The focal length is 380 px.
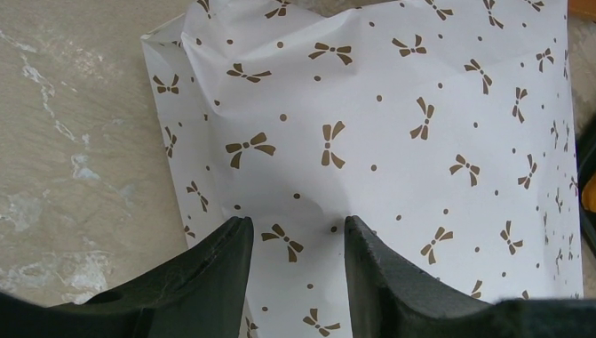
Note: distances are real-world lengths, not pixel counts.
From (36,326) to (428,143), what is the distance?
155 mm

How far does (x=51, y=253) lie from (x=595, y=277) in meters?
0.538

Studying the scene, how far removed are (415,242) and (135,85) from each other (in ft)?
0.556

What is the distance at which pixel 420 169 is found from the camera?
0.166m

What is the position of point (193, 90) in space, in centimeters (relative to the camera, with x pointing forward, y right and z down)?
(16.9, -4.6, -3.4)

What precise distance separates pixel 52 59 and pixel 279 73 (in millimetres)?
128

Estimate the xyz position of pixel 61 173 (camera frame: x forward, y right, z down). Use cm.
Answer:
(21.0, -12.6, 0.2)

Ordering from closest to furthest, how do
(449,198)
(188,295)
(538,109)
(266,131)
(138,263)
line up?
(188,295) < (266,131) < (449,198) < (538,109) < (138,263)

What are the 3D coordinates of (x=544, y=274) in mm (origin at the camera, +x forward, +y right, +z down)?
(201, 134, 57)

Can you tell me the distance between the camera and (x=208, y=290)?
0.292ft

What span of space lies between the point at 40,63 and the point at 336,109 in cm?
15.6

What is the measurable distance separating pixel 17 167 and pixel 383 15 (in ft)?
0.648

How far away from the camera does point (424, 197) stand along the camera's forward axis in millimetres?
167

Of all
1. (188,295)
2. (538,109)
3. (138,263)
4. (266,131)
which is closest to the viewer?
(188,295)

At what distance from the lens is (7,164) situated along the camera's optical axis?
200 mm

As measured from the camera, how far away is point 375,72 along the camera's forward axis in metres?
0.159

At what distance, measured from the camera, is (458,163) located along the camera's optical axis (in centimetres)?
17.3

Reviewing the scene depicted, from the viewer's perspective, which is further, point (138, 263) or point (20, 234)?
point (138, 263)

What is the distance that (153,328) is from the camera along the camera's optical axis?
59mm

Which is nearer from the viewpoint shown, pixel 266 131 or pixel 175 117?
pixel 266 131

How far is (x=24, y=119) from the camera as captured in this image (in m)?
0.199

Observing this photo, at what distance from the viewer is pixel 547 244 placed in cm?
20.5

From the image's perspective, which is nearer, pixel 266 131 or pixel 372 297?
pixel 372 297
